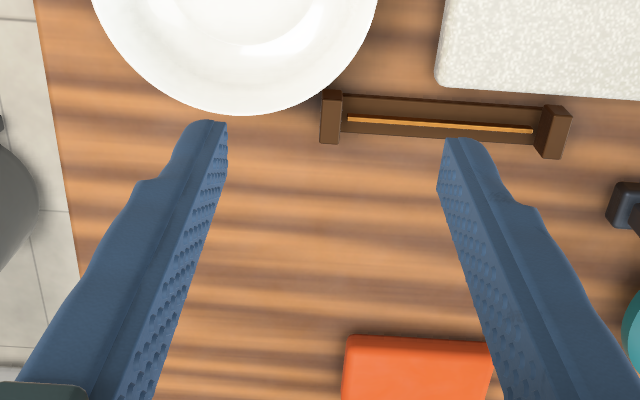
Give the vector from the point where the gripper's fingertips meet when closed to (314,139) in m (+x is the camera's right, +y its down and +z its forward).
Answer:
(-0.008, -0.035, 0.292)

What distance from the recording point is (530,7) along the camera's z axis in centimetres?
38.4

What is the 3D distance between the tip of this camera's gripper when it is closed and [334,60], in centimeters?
23.5

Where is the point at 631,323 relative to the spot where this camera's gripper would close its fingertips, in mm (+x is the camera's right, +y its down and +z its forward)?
(264, 119, 335)

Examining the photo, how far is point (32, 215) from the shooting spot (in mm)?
1482

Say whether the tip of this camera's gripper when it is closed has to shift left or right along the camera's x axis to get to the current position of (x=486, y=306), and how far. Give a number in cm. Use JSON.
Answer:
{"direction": "right", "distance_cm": 2.9}

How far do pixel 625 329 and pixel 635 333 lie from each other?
1.0 centimetres

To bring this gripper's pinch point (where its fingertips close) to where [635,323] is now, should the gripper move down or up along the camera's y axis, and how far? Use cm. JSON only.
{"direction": "down", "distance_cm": 11.9}

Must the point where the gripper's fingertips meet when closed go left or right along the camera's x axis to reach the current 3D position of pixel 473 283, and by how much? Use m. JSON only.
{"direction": "right", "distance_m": 0.029}

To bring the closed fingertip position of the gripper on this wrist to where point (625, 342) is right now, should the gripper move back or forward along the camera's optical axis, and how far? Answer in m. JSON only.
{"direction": "forward", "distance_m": 0.350}

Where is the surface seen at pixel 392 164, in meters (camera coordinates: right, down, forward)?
(0.058, -0.029, 0.470)

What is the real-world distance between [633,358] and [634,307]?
0.053 meters

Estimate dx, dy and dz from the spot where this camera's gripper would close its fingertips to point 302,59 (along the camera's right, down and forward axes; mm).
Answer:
(-16, -86, 243)

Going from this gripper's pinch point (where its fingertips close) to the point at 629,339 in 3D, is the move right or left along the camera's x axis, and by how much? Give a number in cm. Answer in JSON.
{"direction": "right", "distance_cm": 26.7}

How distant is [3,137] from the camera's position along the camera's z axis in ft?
4.749

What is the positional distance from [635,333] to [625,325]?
0.011 metres

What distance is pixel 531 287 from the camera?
104 millimetres

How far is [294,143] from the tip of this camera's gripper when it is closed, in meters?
0.297

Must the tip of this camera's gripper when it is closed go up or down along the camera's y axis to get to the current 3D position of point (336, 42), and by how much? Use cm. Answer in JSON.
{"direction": "up", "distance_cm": 9.4}

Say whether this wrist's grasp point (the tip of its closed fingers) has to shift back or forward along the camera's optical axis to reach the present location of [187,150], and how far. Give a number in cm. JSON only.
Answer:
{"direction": "back", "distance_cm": 2.4}
